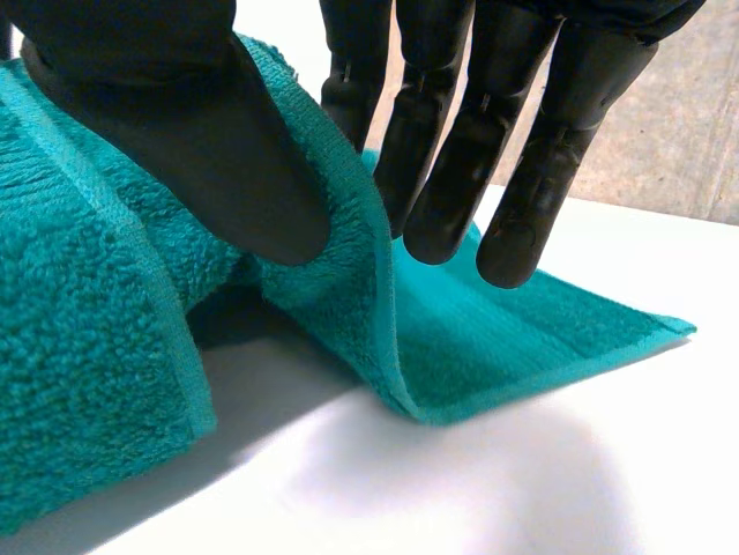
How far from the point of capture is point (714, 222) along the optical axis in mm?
482

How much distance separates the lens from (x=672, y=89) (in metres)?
0.483

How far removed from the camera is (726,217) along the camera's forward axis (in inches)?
18.67

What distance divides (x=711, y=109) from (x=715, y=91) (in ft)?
0.054

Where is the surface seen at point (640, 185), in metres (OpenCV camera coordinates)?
(0.321, -0.103, 0.527)

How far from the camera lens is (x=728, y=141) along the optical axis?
460 millimetres

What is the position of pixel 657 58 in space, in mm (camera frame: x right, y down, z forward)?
(315, -232, 486)

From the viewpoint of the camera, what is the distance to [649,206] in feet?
1.719

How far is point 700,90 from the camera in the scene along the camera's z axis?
1.531 feet

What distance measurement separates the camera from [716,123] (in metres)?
0.464

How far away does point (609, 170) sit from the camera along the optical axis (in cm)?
54.7

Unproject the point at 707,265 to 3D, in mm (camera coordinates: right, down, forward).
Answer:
(276, -7, 364)

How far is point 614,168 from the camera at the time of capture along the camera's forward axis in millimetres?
543
